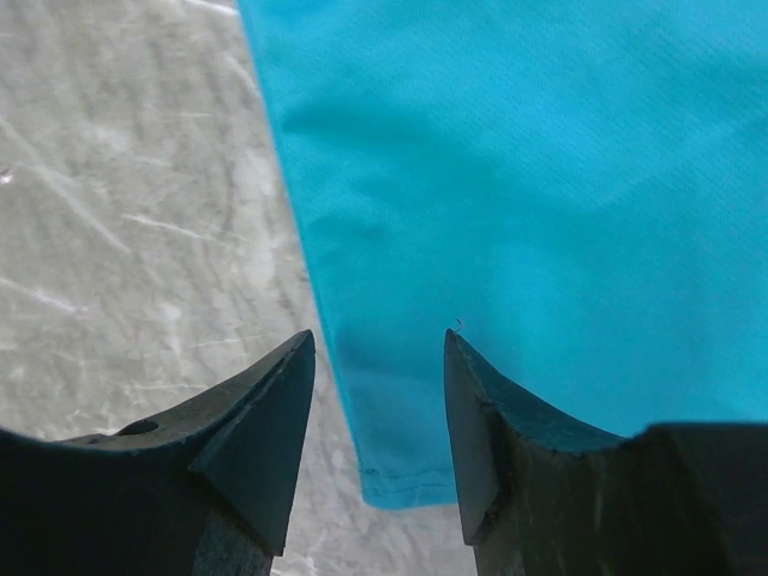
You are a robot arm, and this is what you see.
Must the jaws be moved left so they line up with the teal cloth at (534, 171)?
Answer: No.
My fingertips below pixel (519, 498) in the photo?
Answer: No.
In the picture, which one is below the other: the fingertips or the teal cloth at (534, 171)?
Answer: The fingertips.
